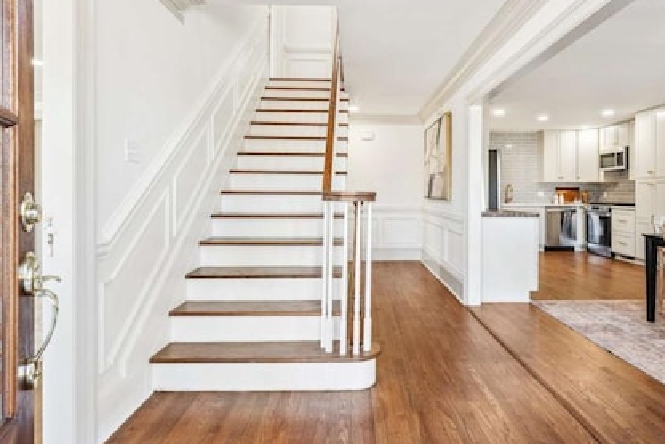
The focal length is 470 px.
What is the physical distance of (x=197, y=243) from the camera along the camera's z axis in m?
3.27

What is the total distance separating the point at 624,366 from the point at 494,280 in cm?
188

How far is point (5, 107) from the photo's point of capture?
2.57 feet

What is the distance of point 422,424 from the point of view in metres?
2.17

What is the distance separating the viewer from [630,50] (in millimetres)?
4092

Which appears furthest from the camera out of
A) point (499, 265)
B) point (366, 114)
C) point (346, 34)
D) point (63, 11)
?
point (366, 114)

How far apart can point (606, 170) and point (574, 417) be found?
718 cm

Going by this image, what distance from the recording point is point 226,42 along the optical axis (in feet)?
13.1

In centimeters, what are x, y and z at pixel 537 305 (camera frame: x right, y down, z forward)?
(201, 82, 441)

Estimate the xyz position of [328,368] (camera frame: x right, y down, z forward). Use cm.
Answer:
(-1, 80, 258)

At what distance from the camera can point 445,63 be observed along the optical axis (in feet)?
14.7

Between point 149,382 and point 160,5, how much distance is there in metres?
2.09

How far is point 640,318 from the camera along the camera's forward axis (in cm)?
383

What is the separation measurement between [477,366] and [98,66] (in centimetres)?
262

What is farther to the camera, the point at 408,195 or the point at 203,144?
the point at 408,195

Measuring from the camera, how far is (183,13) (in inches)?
120

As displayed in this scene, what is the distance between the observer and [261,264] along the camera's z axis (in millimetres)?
3336

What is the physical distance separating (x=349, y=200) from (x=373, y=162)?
4.82 m

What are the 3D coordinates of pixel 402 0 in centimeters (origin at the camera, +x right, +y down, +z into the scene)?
(47, -148, 306)

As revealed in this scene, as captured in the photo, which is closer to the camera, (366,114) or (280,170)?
(280,170)

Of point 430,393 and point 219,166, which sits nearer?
point 430,393

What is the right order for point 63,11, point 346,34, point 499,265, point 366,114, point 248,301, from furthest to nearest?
point 366,114
point 499,265
point 346,34
point 248,301
point 63,11

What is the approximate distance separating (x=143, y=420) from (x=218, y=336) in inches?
24.4
